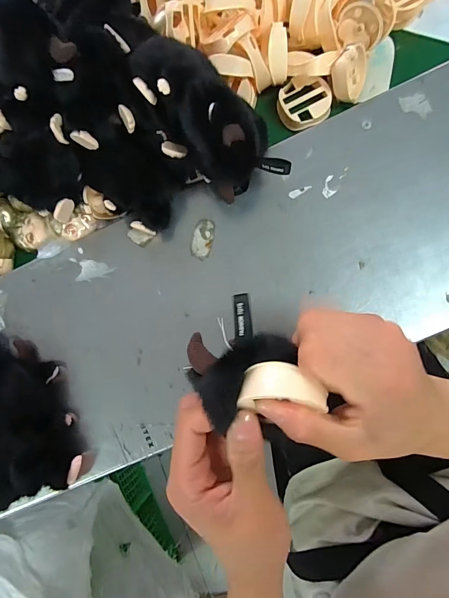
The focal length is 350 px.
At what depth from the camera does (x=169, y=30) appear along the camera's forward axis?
0.350m

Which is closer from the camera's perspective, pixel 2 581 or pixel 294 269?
pixel 294 269

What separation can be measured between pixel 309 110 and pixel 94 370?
0.356m

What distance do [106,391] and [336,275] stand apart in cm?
25.8

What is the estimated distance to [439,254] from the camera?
1.072ft

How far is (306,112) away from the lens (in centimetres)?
37.0

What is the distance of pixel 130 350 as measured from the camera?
0.357 m

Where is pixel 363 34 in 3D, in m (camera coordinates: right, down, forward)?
(0.145, -0.276, 0.363)

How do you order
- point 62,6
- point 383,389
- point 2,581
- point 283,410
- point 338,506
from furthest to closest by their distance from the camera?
1. point 2,581
2. point 338,506
3. point 62,6
4. point 283,410
5. point 383,389

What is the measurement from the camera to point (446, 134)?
1.107 feet

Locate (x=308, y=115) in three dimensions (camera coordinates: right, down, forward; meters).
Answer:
(0.089, -0.196, 0.369)

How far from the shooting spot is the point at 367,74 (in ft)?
1.258

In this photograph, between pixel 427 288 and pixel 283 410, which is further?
pixel 427 288

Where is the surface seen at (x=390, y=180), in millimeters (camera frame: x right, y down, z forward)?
(163, -117, 342)

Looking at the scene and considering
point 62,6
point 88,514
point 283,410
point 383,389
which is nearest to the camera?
point 383,389

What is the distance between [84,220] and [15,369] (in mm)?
172

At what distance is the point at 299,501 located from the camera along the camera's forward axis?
45.0 cm

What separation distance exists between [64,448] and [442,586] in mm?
363

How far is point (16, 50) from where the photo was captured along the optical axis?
0.281 m

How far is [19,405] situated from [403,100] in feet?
1.566

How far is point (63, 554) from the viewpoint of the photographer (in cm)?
52.8

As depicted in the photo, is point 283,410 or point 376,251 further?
point 376,251

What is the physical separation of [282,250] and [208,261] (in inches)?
2.98
